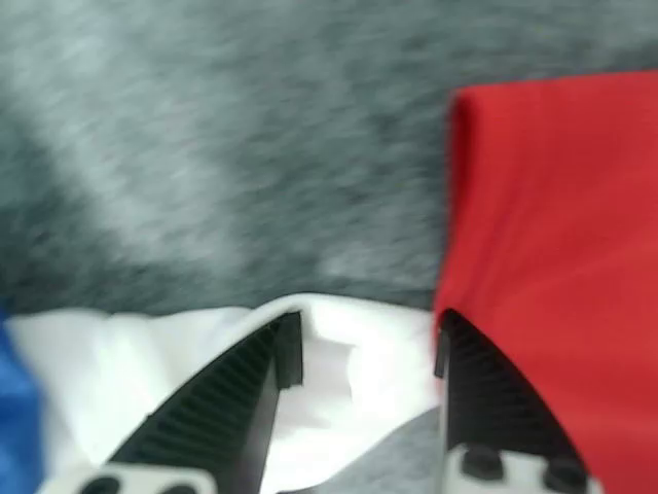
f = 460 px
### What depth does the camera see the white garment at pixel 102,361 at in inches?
About 4.5 inches

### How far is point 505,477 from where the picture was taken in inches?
About 2.8 inches

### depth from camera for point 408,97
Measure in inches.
About 4.1 inches

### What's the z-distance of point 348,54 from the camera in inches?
About 3.9 inches

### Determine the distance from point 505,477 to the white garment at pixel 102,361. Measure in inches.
About 3.7 inches

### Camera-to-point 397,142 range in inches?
About 4.2 inches

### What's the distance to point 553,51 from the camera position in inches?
About 4.0 inches

